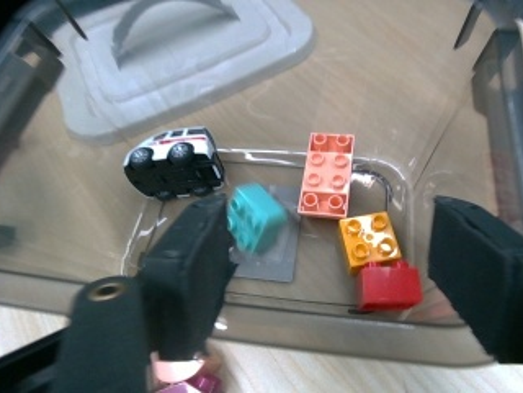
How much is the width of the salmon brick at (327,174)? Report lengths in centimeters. Best guess: 3.1 cm.
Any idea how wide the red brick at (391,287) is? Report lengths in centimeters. Best guess: 2.4 cm.
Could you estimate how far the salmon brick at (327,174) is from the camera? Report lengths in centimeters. 24.1 cm.
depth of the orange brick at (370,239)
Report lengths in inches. 8.6 in.
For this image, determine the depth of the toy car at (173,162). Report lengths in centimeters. It's 23.3 cm away.
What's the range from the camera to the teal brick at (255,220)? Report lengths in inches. The teal brick at (255,220) sits about 9.1 in away.
